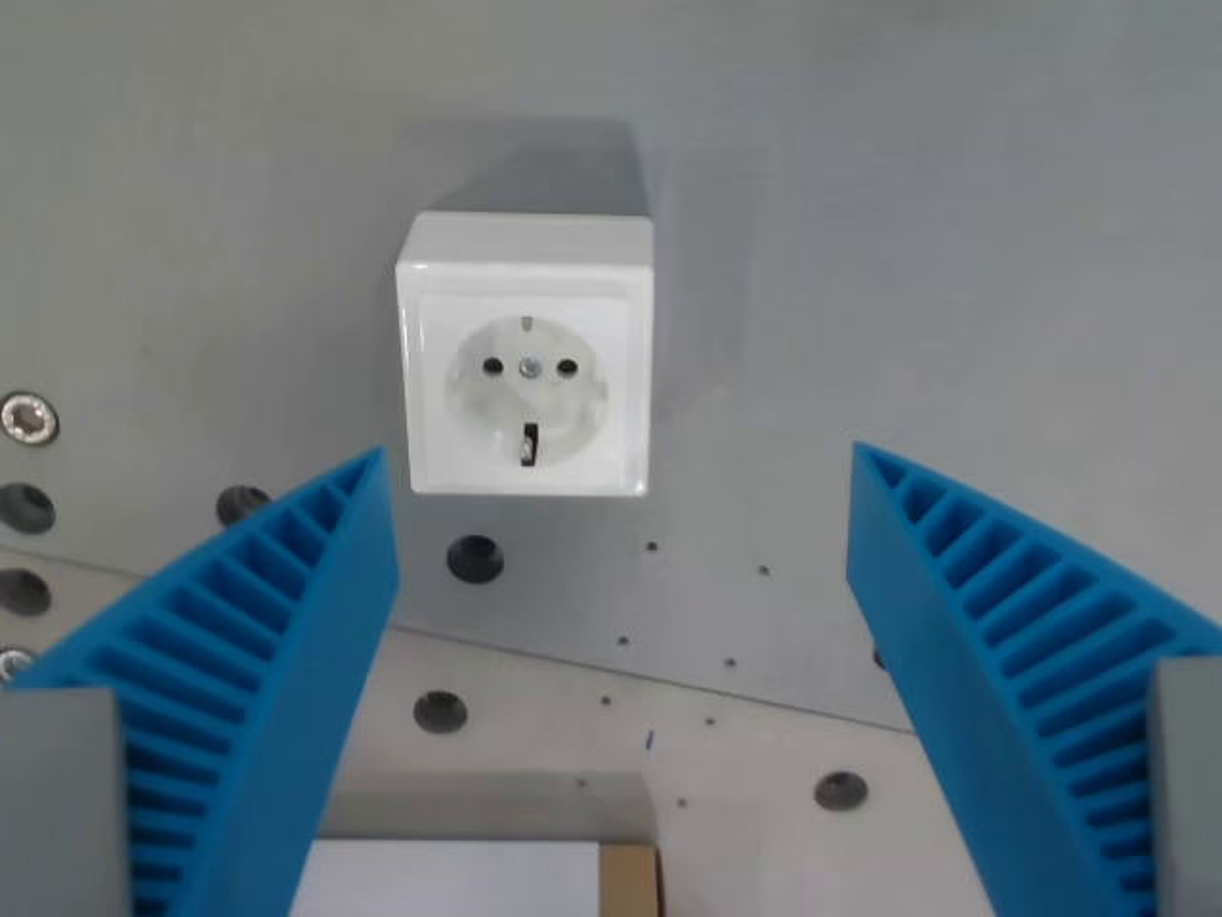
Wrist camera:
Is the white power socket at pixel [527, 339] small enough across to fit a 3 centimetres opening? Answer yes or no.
no

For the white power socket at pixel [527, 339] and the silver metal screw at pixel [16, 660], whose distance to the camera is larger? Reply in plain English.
The farther one is the silver metal screw.

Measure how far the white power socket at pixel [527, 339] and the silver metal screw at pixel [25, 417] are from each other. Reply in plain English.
My estimate is 15.9 centimetres.

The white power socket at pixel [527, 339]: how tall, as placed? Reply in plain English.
It stands 4.9 centimetres high.

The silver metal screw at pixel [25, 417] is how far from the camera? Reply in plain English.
I'd estimate 33.8 centimetres.

